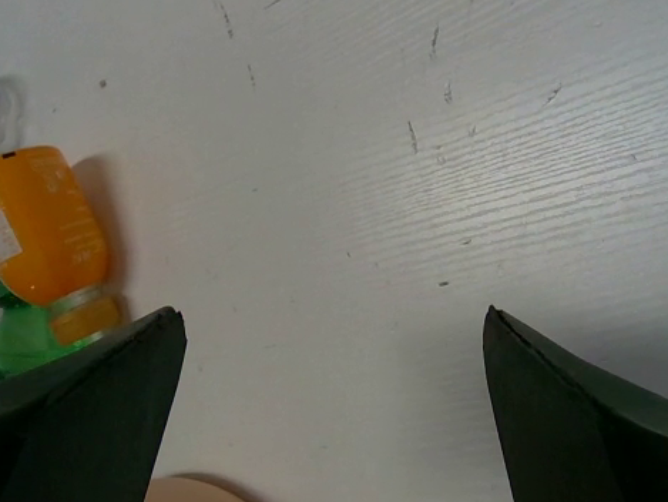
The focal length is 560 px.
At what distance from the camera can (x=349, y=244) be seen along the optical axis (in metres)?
0.276

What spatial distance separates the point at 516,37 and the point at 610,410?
187mm

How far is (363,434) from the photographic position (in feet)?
0.908

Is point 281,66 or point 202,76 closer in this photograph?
point 281,66

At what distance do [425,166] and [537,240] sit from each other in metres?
0.060

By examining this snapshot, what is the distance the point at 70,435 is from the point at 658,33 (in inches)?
8.82

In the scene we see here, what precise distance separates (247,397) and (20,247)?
0.158 metres

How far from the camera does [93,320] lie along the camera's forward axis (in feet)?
1.152

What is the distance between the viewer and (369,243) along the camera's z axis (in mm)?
270

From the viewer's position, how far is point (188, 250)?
1.102 feet

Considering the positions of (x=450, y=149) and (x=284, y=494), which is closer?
(x=450, y=149)

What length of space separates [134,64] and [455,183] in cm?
22.6

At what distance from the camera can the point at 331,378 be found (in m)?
0.286

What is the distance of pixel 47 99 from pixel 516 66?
333 mm

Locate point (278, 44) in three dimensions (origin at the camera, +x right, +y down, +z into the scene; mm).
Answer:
(-29, -107, 293)

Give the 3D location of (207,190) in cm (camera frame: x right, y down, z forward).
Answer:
(-7.3, -3.5, 32.5)

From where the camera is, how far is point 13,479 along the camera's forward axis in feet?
0.245

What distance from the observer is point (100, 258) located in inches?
13.99

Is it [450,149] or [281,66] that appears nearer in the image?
[450,149]

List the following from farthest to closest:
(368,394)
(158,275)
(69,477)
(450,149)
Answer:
(158,275) > (368,394) > (450,149) > (69,477)

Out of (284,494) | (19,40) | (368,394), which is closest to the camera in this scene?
(368,394)

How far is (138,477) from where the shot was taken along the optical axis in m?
0.118

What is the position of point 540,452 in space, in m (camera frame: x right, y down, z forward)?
(0.040, 0.039, 0.104)
